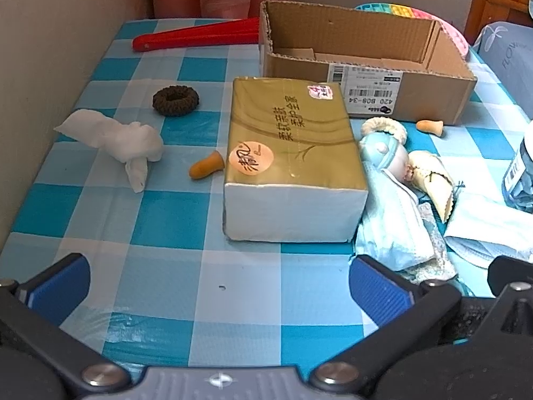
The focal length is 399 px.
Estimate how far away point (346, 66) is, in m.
0.349
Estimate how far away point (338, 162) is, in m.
0.261
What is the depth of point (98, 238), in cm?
29.3
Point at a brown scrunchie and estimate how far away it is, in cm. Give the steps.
Location: (174, 100)
Endpoints: (152, 101), (199, 101)
Span in pixels = 199 - 152 = 47 px
True span: about 4.8 cm
Depth = focal length * true span / span in pixels = 399 * 4.8 / 47 = 40.7 cm
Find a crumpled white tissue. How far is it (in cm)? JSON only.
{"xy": [119, 145], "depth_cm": 32.2}
